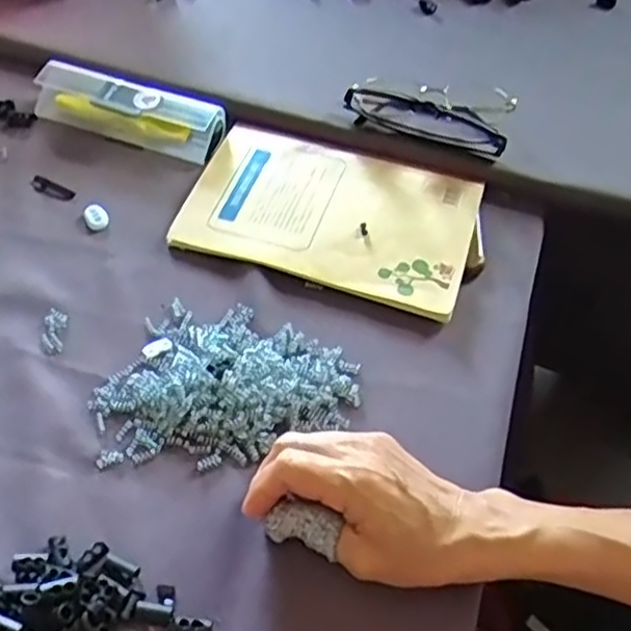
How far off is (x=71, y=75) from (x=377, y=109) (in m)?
0.252

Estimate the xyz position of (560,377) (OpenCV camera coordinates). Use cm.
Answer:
(27.6, 7.0, 79.9)

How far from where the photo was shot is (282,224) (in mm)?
513

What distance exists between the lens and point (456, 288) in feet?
1.609

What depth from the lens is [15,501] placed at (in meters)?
0.386

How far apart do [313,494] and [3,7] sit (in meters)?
0.586

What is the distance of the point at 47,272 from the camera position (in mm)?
487

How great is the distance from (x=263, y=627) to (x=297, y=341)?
0.176 m

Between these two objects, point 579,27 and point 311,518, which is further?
point 579,27

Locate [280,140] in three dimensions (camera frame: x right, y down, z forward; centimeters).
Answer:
(-2.9, -14.1, 57.0)

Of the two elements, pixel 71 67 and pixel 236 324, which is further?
pixel 71 67

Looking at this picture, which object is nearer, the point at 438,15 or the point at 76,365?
the point at 76,365

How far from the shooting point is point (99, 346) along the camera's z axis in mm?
450

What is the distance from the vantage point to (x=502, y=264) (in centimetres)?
51.0

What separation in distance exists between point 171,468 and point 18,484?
8.5 cm

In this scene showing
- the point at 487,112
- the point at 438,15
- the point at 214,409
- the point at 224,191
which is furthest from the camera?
the point at 438,15

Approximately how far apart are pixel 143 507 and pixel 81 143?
0.322 meters

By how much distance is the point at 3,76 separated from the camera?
61.0cm

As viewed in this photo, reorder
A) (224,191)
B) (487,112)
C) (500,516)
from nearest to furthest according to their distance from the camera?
(500,516)
(224,191)
(487,112)

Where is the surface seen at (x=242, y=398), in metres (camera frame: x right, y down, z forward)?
(-0.043, 0.050, 0.420)

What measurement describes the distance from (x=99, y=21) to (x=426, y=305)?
43.9 centimetres

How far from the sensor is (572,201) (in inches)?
21.38

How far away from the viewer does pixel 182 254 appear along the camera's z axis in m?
0.509
